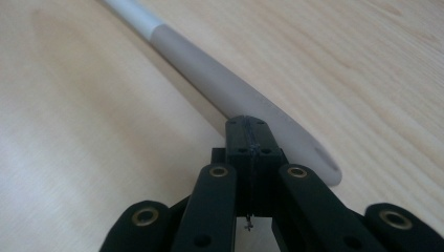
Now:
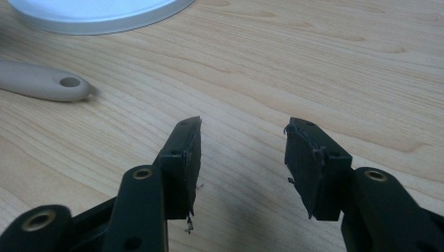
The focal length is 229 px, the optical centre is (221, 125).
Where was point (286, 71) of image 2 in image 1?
[405, 87]
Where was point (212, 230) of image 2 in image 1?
hidden
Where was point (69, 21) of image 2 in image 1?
out of view
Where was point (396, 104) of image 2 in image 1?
out of view
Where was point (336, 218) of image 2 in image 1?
on the gripper
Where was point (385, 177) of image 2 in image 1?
on the gripper
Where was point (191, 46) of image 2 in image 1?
[310, 20]
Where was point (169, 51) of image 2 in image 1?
[287, 17]
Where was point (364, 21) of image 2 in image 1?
out of view
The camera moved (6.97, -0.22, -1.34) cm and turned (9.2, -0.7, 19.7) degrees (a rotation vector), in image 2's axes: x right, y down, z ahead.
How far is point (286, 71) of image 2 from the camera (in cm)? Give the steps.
Same point in image 1: (405, 87)
Lens distortion: small
Without the rotation = (405, 87) rotated by (-9.2, 0.7, -19.7) degrees = (386, 65)
Shift in x = 386 − 286 = 100 px
Pixels from centre = 386 − 221 = 165 px
Depth = (focal length × move right − pixels from centre × move ahead) ÷ shift = (229 × 6.97 − 165 × (-1.34)) ÷ 100 = (1596.13 − (-221.1)) ÷ 100 = 1817.23 ÷ 100 = 18.2 cm
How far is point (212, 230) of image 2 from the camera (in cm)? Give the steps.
Same point in image 1: hidden, so can't triangulate
Depth by eye ≈ 11.2 cm
